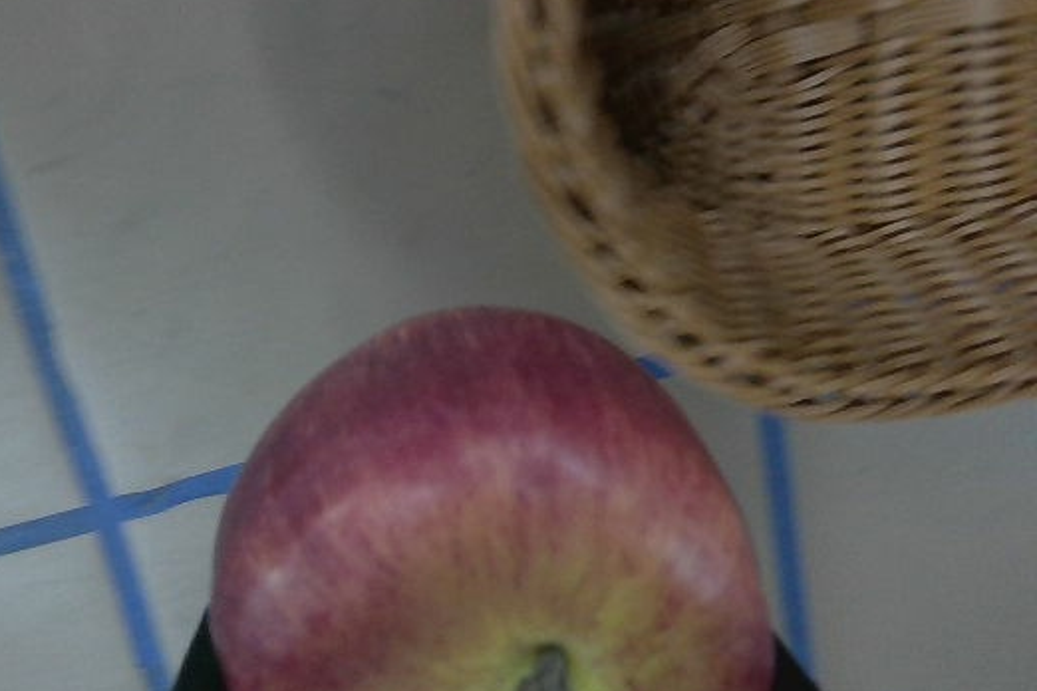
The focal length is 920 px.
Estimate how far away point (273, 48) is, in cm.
28.8
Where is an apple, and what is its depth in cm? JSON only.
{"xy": [487, 570], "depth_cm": 10.4}
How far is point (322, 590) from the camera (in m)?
0.107
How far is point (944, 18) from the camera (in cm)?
29.6
